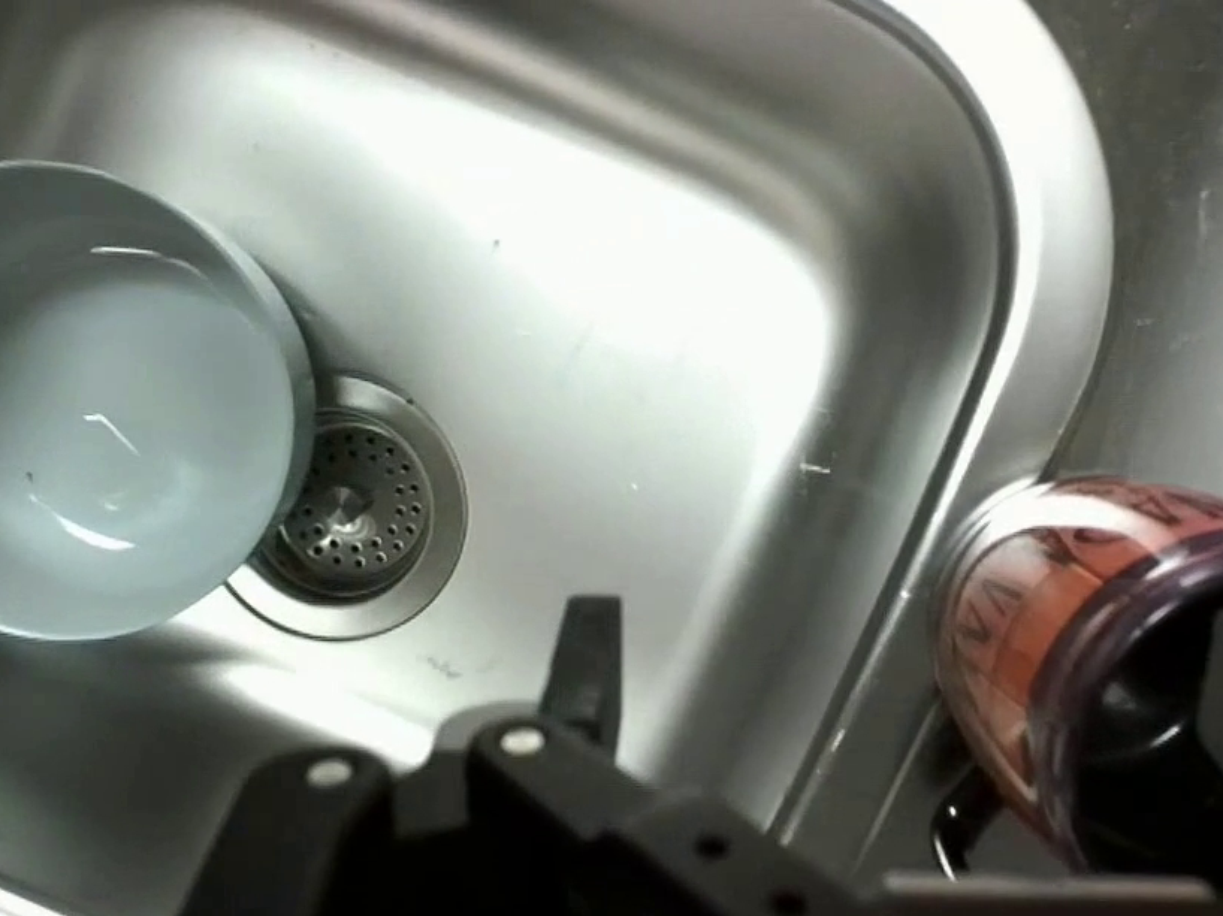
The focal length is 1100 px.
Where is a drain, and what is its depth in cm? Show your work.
Location: (356, 558)
Edges: (313, 635), (416, 409)
Apparent size = sqrt((416 - 313)^2 + (635 - 409)^2) = 248 px
Actual size: about 11.2 cm
Depth = focal length * actual size / apparent size = 1100 * 11.2 / 248 = 49.7 cm
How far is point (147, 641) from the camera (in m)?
0.492
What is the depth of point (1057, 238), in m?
0.311
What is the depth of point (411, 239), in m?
0.466
